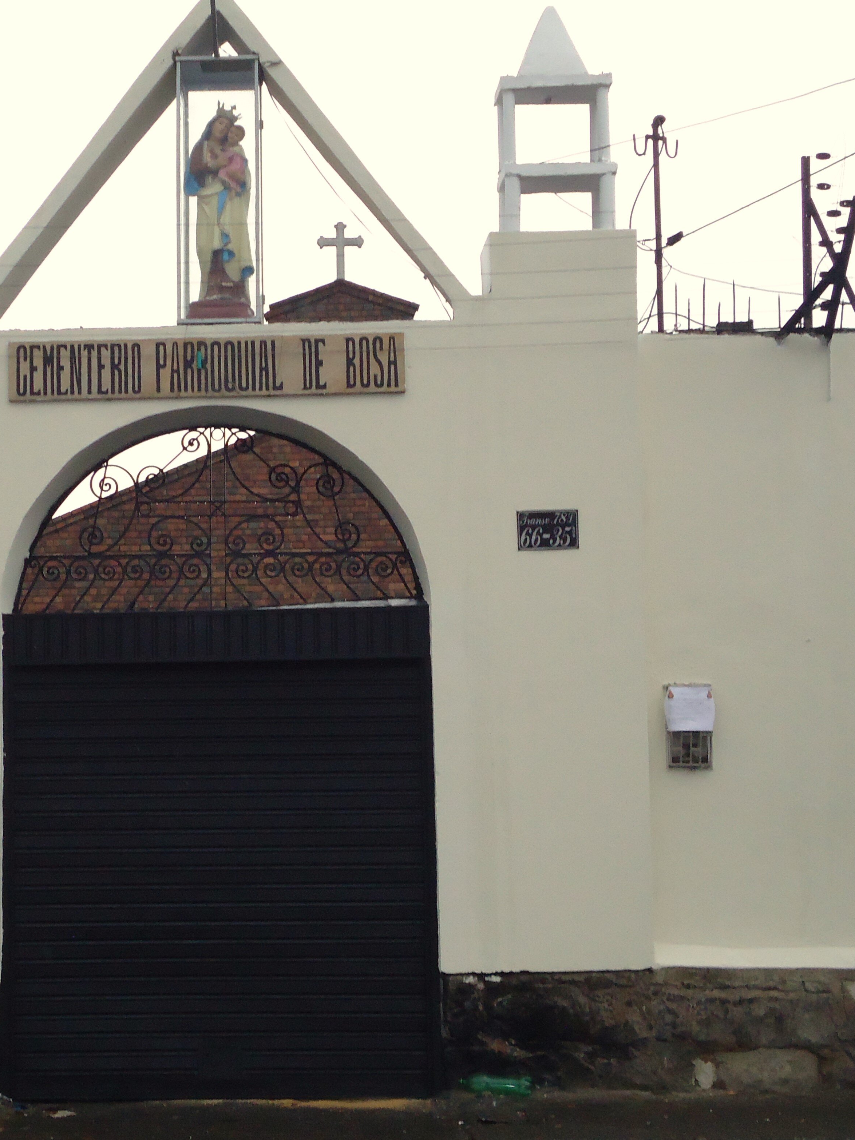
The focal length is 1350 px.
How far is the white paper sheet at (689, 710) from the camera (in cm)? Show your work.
Edges: (664, 707), (715, 707)
Real span: about 26.5 cm
Span in pixels = 715 - 664 = 51 px
Distance from the camera = focal length * real span / span in pixels = 1350 * 26.5 / 51 = 701.5 cm
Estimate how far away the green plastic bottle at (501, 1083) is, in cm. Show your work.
Edges: (461, 1082), (533, 1087)
Real span: about 36.5 cm
Span in pixels = sqrt((533 - 461)^2 + (1087 - 1082)^2) = 72 px
Distance from the camera = focal length * real span / span in pixels = 1350 * 36.5 / 72 = 684.4 cm
